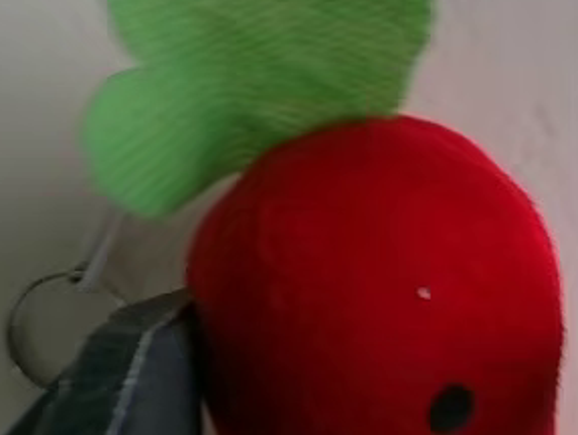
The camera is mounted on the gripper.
[request] How far do you reckon the surface at column 419, row 132 is from the surface at column 350, row 197?
[reply] 1.3 cm.
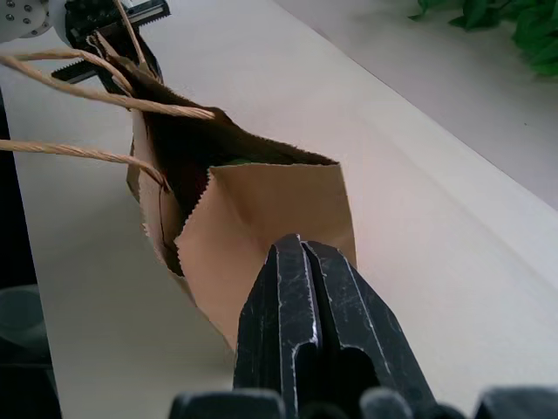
[request] How far do you reckon the surface at column 357, row 328 is from the surface at column 339, row 304?
[reply] 0.6 cm.
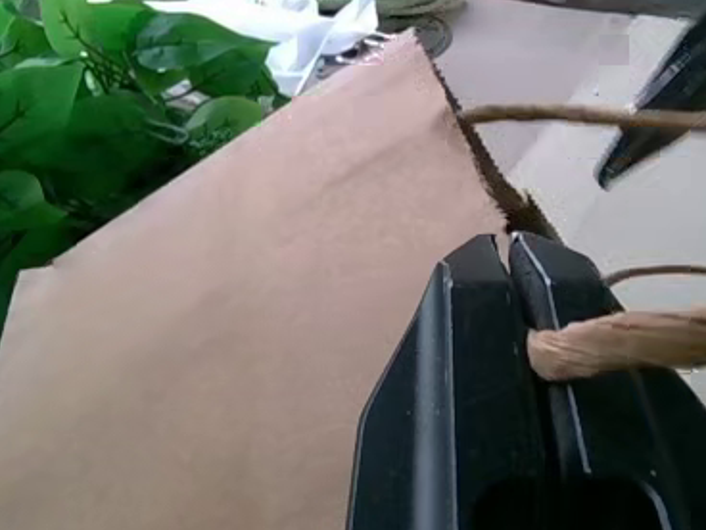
[request] How far do you reckon the surface at column 202, row 43 is from the surface at column 81, row 356?
1) 76.4 cm
2) 28.3 cm
3) 17.2 cm
4) 46.5 cm
[reply] 2
